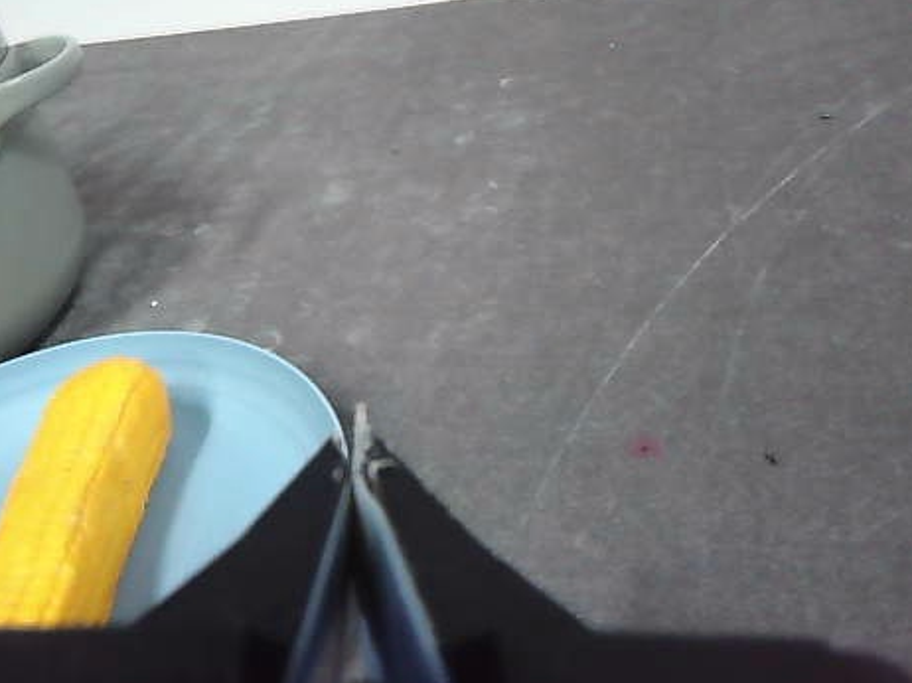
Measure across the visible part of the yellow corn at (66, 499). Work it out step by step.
True size ≈ 4.1 cm
Opposite edges: (13, 479), (137, 526)
Size in pixels = √((137 - 13)² + (526 - 479)²) = 133 px
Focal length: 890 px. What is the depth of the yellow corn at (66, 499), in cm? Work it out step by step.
Distance from the camera = focal length · true size / size in pixels = 890 · 4.1 / 133 = 27.4 cm
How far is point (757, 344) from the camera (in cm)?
32.1
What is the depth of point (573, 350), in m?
0.338
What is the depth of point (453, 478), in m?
0.295
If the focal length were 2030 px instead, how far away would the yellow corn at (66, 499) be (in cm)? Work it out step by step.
Distance from the camera = focal length · true size / size in pixels = 2030 · 4.1 / 133 = 62.6 cm
